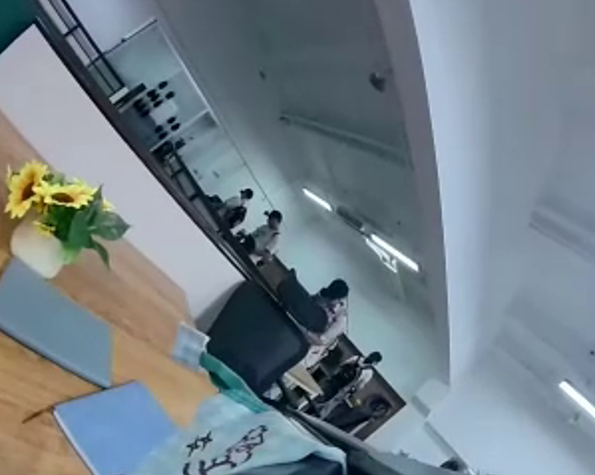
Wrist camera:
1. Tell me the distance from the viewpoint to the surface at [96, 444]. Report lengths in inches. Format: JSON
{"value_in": 11.9}
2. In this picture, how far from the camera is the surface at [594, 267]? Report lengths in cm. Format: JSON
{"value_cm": 200.3}
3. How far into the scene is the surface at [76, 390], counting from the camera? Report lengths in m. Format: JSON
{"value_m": 0.353}
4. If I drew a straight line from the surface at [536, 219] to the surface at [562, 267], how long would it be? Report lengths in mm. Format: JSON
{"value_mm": 612}
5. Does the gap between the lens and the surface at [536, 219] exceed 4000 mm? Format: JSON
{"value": false}
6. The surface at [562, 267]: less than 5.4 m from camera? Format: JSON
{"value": true}
